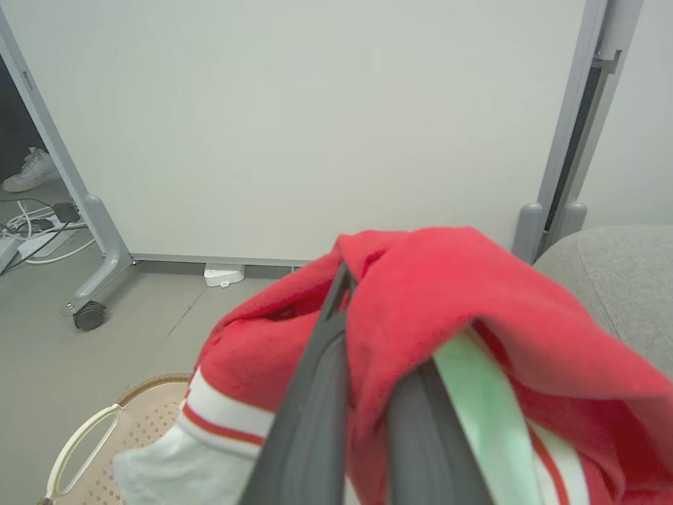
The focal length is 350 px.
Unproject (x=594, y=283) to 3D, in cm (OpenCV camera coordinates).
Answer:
(25.2, 3.1, 30.9)

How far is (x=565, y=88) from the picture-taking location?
1.628 feet

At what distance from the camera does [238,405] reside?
109 millimetres

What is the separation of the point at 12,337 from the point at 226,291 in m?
0.479

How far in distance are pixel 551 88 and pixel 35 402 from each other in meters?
1.058

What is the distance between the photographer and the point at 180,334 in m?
0.765

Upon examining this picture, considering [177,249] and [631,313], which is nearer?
[631,313]

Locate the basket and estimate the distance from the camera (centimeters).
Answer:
(147,421), 49.5 centimeters

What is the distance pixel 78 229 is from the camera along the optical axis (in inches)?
47.07

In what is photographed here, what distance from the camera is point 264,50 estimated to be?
0.557 m

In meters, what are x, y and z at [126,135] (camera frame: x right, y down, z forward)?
(-0.412, -0.231, 0.701)

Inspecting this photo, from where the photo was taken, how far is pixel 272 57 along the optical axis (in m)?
0.560

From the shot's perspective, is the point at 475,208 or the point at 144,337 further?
the point at 144,337

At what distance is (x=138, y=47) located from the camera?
594mm

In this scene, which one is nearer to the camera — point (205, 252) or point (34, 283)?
point (205, 252)

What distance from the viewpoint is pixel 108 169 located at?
0.760 m

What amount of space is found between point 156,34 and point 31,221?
982 mm

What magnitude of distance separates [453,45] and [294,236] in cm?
47.4
